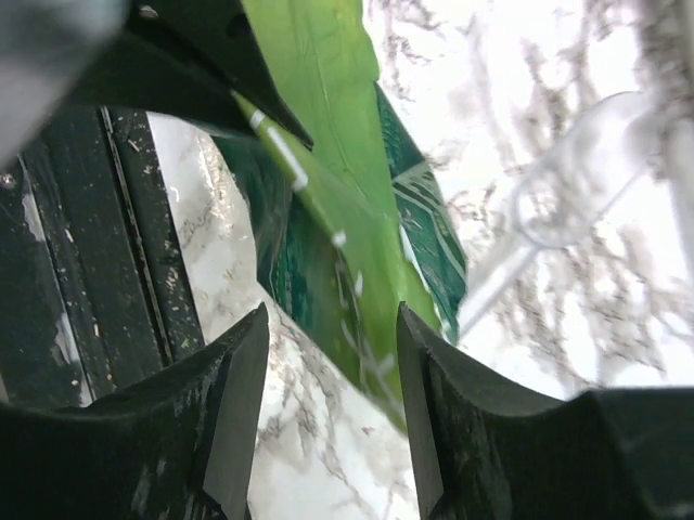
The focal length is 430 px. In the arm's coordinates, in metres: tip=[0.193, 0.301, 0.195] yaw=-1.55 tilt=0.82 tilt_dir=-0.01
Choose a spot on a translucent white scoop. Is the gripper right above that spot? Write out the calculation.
Translucent white scoop: pixel (567, 192)
Where the gripper would land: (332, 304)
Error right in the picture ≈ 0.184 m
Error up in the picture ≈ 0.064 m
Picture right, in the arm's axes = (cos(yaw), sin(yaw)) = (cos(-1.55), sin(-1.55)) = (0.021, -1.000)
Picture up, in the arm's axes = (-sin(yaw), cos(yaw)) = (1.000, 0.021)
Move = error right × picture right + error up × picture up = 0.184 × (0.021, -1.000) + 0.064 × (1.000, 0.021) = (0.068, -0.183) m
Goal = tip + move = (0.193, 0.301) + (0.068, -0.183) = (0.261, 0.118) m
Distance to move = √(0.068² + (-0.183)²) = 0.195 m
Lined up (within 0.02 m)? 0.195 ≥ 0.02, so no
